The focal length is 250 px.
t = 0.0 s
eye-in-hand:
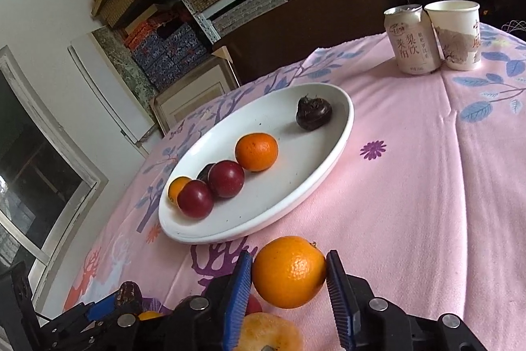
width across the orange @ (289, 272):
3.5 cm
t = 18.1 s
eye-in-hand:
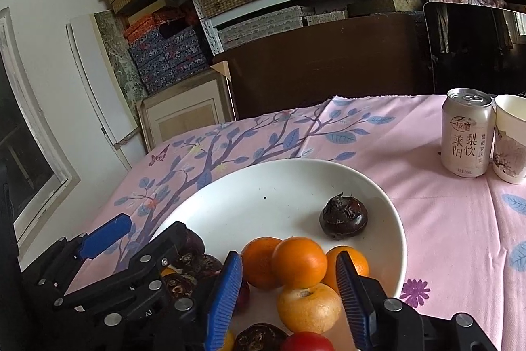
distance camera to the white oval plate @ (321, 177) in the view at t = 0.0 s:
18.9 cm
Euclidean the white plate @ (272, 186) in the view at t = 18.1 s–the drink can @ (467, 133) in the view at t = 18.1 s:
23.2 cm
